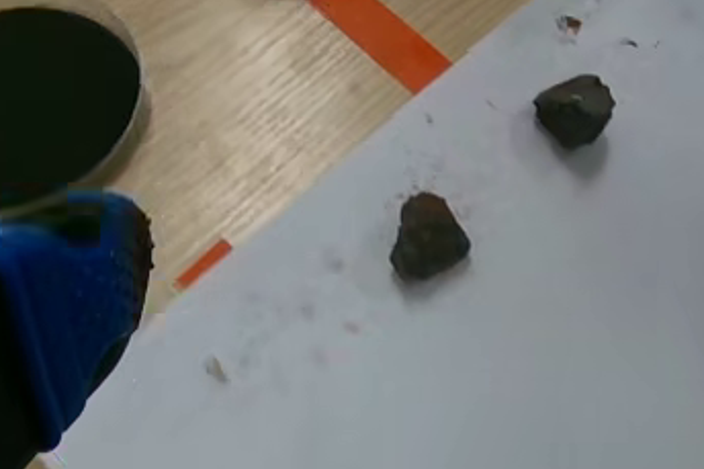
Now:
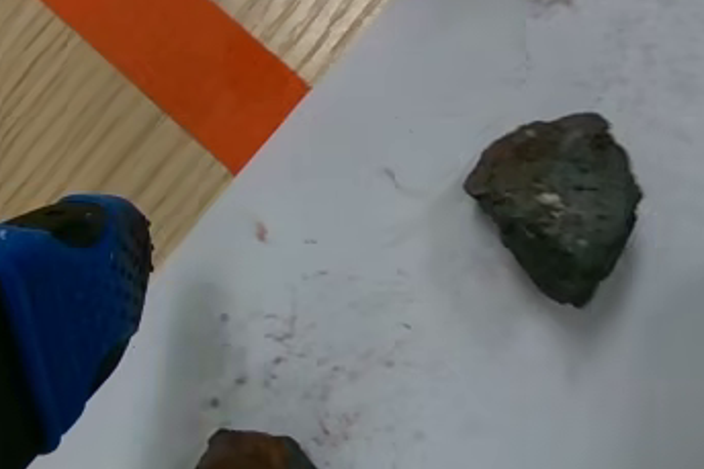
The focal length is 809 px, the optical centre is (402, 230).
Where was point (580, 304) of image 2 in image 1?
[587, 143]
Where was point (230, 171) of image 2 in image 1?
[413, 93]
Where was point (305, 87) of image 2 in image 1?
[451, 63]
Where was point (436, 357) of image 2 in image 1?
[513, 181]
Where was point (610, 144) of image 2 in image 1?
[601, 84]
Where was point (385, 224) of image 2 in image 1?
[489, 122]
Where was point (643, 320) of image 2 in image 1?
[610, 173]
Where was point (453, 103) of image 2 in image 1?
[522, 76]
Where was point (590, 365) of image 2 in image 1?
[586, 190]
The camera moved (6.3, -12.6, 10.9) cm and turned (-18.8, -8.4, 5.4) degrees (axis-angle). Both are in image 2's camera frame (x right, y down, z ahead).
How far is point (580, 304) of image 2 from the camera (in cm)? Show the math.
Match in image 1: (587, 143)
Lens distortion: small
Corrected for the turn = (587, 143) rotated by (18.8, 8.4, -5.4) degrees = (720, -185)
Shift in y = -185 - 304 = -489 px
Pixels from centre = -185 - 230 = -415 px
Depth = (focal length * move down - pixels from centre * move ahead) / shift = (809 * (-12.6) - (-415) * 10.9) / (-489) = (-10193.4 - (-4523.5)) / (-489) = -5669.9 / (-489) = 11.6 cm
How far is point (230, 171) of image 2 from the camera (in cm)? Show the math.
Match in image 1: (413, 93)
Lens distortion: small
Corrected for the turn = (413, 93) rotated by (18.8, 8.4, -5.4) degrees = (514, -218)
Shift in y = -218 - 171 = -389 px
Pixels from centre = -218 - 230 = -448 px
Depth = (focal length * move down - pixels from centre * move ahead) / shift = (809 * (-12.6) - (-448) * 10.9) / (-389) = (-10193.4 - (-4883.2)) / (-389) = -5310.2 / (-389) = 13.7 cm
